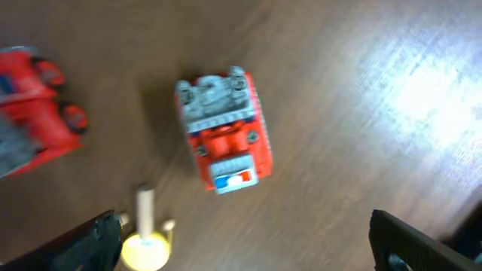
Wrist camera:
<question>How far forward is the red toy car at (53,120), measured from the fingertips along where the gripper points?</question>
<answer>11.3 centimeters</answer>
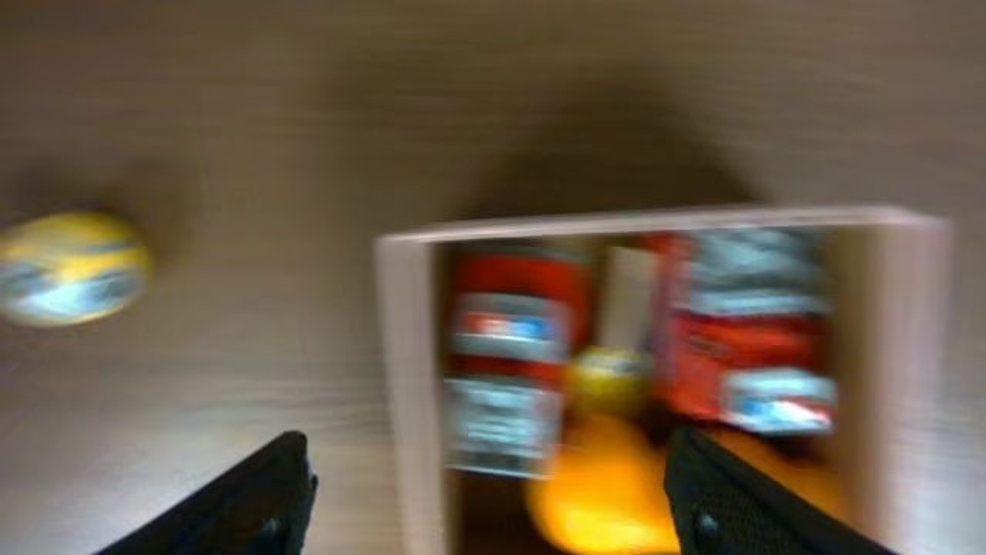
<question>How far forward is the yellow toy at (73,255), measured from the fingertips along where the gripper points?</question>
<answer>15.8 centimeters</answer>
